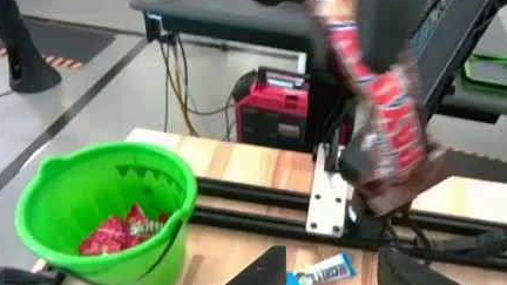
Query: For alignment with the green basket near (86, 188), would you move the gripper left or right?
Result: left
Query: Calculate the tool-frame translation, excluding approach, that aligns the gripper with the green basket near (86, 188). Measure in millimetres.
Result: 257 millimeters left, 84 millimeters down
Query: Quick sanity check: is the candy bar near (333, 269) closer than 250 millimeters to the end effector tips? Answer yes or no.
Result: no
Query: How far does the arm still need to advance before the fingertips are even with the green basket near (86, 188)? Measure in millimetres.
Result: 315 millimeters
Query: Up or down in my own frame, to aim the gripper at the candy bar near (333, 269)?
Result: down
